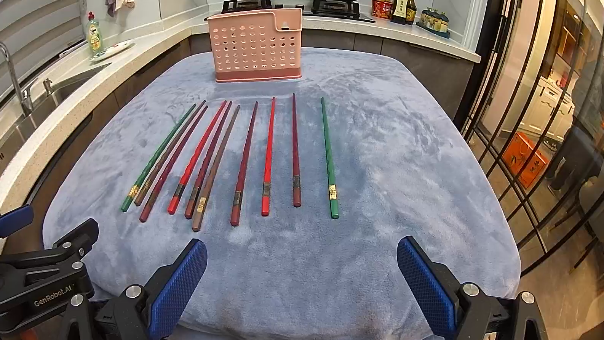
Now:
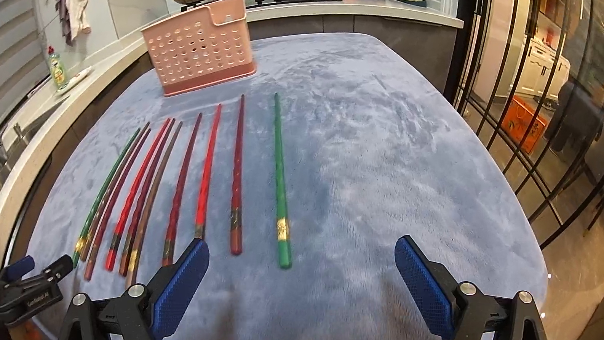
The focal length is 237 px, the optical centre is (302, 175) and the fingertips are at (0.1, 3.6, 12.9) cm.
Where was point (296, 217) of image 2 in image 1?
[341, 187]
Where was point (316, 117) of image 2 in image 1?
[354, 122]
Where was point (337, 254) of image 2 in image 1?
[370, 213]
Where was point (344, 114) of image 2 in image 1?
[375, 123]
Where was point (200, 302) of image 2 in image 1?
[266, 238]
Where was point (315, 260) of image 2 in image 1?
[355, 215]
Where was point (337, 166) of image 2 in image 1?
[370, 157]
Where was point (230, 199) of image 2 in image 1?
[291, 169]
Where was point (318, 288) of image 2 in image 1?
[358, 233]
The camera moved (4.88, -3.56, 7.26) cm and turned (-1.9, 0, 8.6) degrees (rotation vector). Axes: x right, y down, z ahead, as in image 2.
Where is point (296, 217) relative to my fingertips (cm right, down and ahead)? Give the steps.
Match in image 1: (341, 187)
Lens distortion: small
Without the rotation = (341, 187) rotated by (1.9, 0, -8.6) degrees = (342, 173)
Parallax in x = 342 - 296 = 46 px
Pixels from centre = 342 - 302 = 40 px
Depth = (focal length * move right - pixels from centre * move ahead) / parallax = (237 * 4.88 - 40 * 7.26) / 46 = (1156.56 - 290.4) / 46 = 866.16 / 46 = 18.8 cm
Right of the camera = (x - centre x) * depth / focal length = (296 - 302) * 18.8 / 237 = -0.5 cm
Down from the camera = (y - centre y) * depth / focal length = (217 - 175) * 18.8 / 237 = 3.3 cm
Offset = (right, down, depth) - fingertips = (-0.5, 3.3, 18.8) - (0.1, 3.6, 12.9) = (-0.6, -0.3, 5.9) cm
Between the fingers? no
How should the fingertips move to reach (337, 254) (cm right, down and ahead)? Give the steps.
Match in image 1: (370, 213)
Lens distortion: small
Without the rotation = (370, 213) rotated by (1.9, 0, -8.6) degrees = (374, 194)
Parallax in y = 194 - 254 = -60 px
Pixels from centre = 194 - 175 = 19 px
Depth = (focal length * move down - pixels from centre * move ahead) / parallax = (237 * (-3.56) - 19 * 7.26) / (-60) = (-843.72 - 137.94) / (-60) = -981.66 / (-60) = 16.4 cm
Right of the camera: about 2.5 cm
Down from the camera: about 5.7 cm
Offset = (right, down, depth) - fingertips = (2.5, 5.7, 16.4) - (0.1, 3.6, 12.9) = (2.4, 2.1, 3.5) cm
Between the fingers? no
